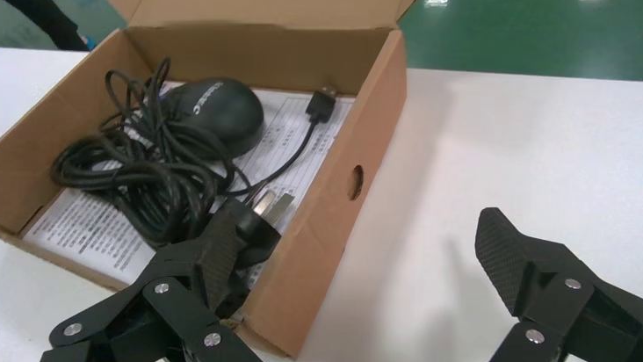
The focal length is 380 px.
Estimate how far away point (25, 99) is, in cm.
36.0
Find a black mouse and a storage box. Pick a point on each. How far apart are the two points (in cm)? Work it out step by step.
Black mouse: pixel (215, 103), depth ≈ 23.0 cm
Storage box: pixel (295, 37), depth ≈ 23.7 cm
Offset across the image ≈ 6.4 cm
Depth offset = 23.7 - 23.0 = 0.7 cm
Straight-line distance = sqrt(offset across the image^2 + depth offset^2) = sqrt(6.4^2 + 0.7^2) = 6.4 cm
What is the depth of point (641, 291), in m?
0.151
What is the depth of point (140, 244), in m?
0.223
